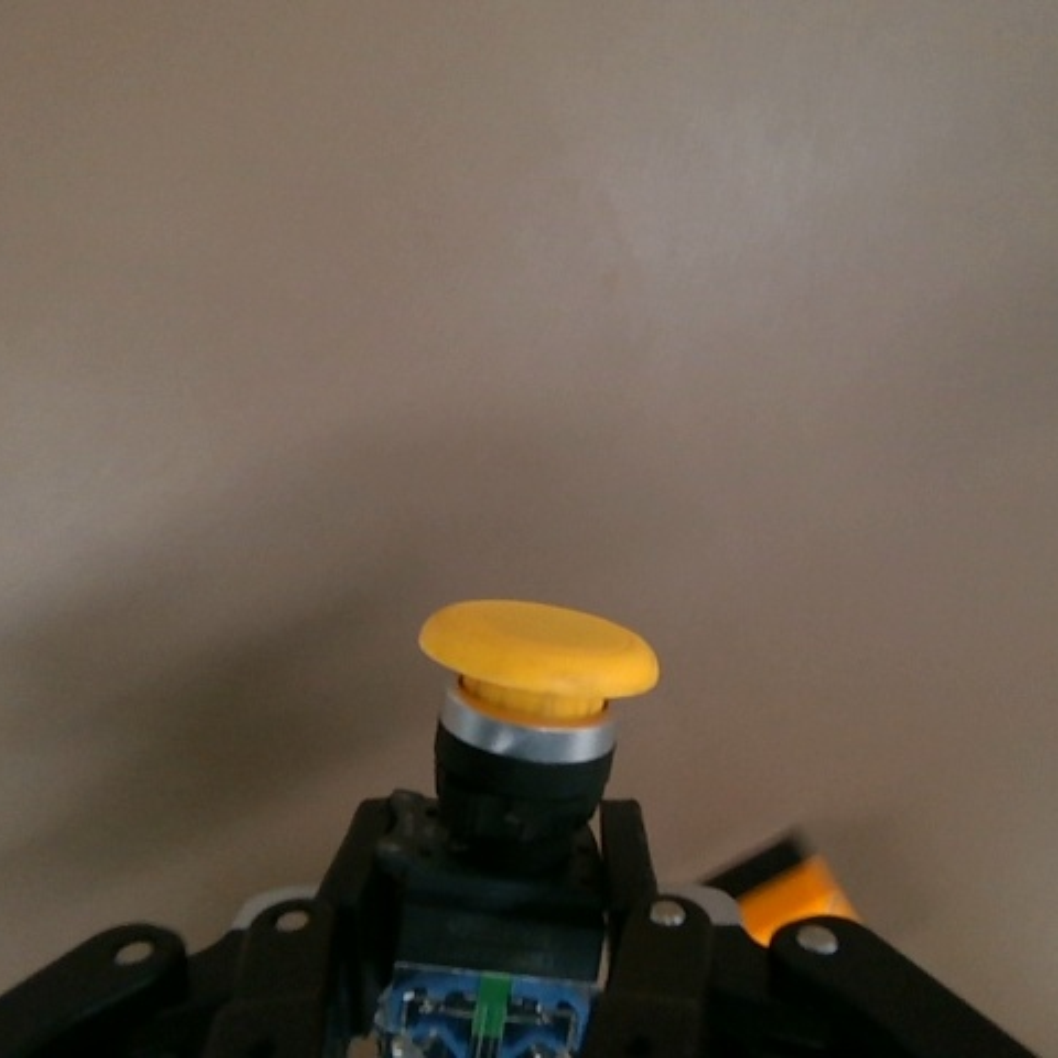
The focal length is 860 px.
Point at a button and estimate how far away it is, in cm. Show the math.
Location: (534, 662)
Edges: (424, 654), (657, 672)
Span in pixels = √((657 − 424)² + (672 − 654)²) = 234 px
Physical span ≈ 3.9 cm
Depth = focal length × physical span ÷ span in pixels = 860 × 3.9 ÷ 234 = 14.3 cm
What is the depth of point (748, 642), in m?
0.453
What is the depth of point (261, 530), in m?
0.433
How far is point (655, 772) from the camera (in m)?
0.468
